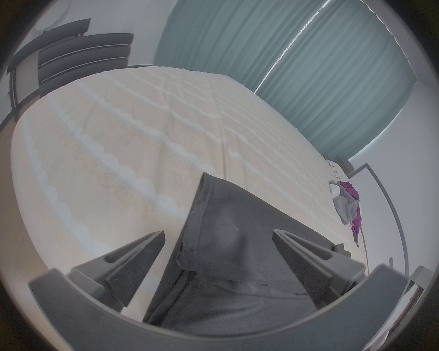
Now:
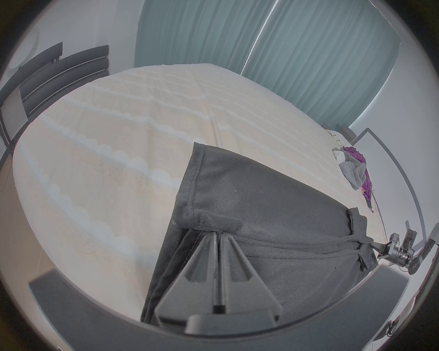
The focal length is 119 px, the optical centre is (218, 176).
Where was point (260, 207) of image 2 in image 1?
[255, 245]
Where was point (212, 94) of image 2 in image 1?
[226, 113]
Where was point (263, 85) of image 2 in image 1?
[274, 106]
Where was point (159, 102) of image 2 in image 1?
[173, 114]
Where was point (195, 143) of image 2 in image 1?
[204, 174]
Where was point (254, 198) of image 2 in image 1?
[251, 235]
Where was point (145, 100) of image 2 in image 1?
[160, 108]
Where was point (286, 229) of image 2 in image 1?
[274, 266]
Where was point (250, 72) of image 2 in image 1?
[264, 91]
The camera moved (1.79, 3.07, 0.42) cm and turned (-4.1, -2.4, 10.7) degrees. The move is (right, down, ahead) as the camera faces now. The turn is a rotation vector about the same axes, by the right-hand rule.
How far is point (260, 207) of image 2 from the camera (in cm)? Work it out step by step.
Same point in image 1: (255, 245)
Lens distortion: too large to triangulate
Depth by eye: about 13.7 cm
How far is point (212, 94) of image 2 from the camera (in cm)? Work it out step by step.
Same point in image 1: (226, 113)
Lens distortion: too large to triangulate
Depth by eye: about 30.8 cm
